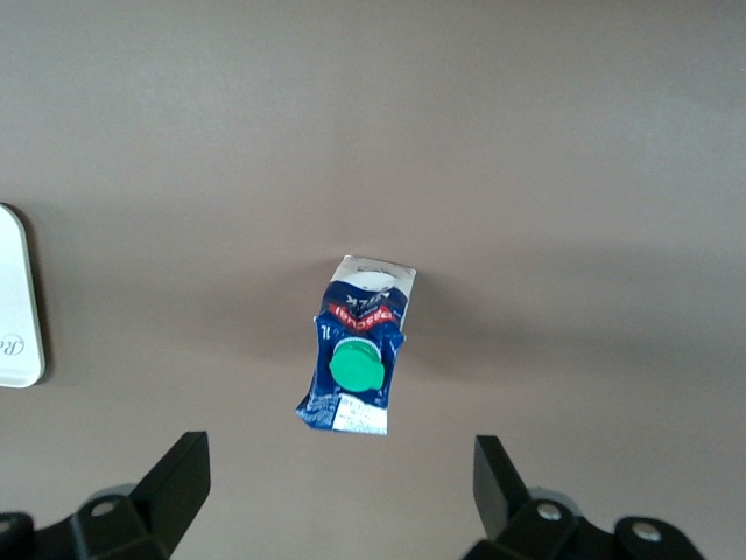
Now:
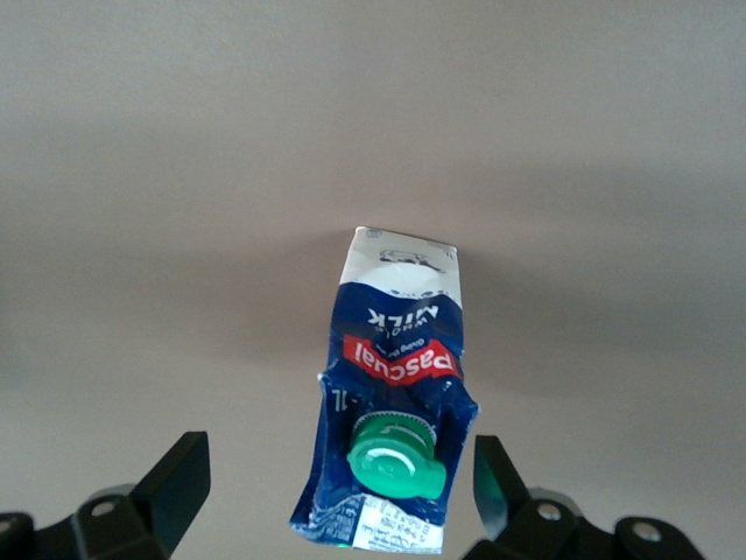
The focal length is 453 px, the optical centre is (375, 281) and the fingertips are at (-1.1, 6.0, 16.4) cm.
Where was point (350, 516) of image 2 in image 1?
[331, 410]
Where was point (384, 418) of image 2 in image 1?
[351, 342]
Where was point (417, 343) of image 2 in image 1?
[374, 309]
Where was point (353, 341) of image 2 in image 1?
[335, 305]
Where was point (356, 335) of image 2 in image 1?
[337, 304]
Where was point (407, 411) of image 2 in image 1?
[364, 337]
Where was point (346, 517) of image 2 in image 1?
[329, 411]
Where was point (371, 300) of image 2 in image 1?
[349, 290]
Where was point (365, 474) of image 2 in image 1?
[339, 376]
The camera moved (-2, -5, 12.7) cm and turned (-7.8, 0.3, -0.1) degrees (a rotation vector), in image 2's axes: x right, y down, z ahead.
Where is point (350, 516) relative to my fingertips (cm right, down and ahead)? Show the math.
Same point in image 1: (331, 410)
Lens distortion: small
Corrected for the turn = (331, 410) rotated by (7.8, -0.3, 0.1) degrees = (330, 345)
Disparity in y = 345 - 516 = -171 px
Pixels from centre = 345 - 281 = 64 px
Depth = (focal length * move down - pixels from centre * move ahead) / disparity = (453 * (-5) - 64 * 12.7) / (-171) = (-2265 - 812.8) / (-171) = -3077.8 / (-171) = 18.0 cm
Right of the camera = (x - centre x) * depth / focal length = (350 - 375) * 18.0 / 453 = -1.0 cm
Down from the camera = (y - centre y) * depth / focal length = (516 - 281) * 18.0 / 453 = 9.3 cm
From the fingertips = (right, down, depth) - fingertips = (-1.0, 9.3, 18.0) - (-1.1, 6.0, 16.4) = (0.1, 3.3, 1.6) cm
Between the fingers? no
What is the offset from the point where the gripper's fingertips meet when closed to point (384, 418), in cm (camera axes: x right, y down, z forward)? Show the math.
Same point in image 1: (351, 342)
Lens distortion: small
Corrected for the turn = (351, 342) rotated by (7.8, -0.3, 0.1) degrees = (349, 280)
Disparity in y = 280 - 418 = -138 px
Pixels from centre = 280 - 281 = -1 px
Depth = (focal length * move down - pixels from centre * move ahead) / disparity = (453 * (-5) - (-1) * 12.7) / (-138) = (-2265 - (-12.7)) / (-138) = -2252.3 / (-138) = 16.3 cm
Right of the camera = (x - centre x) * depth / focal length = (384 - 375) * 16.3 / 453 = 0.3 cm
Down from the camera = (y - centre y) * depth / focal length = (418 - 281) * 16.3 / 453 = 4.9 cm
From the fingertips = (right, down, depth) - fingertips = (0.3, 4.9, 16.3) - (-1.1, 6.0, 16.4) = (1.4, -1.1, -0.1) cm
Between the fingers? maybe
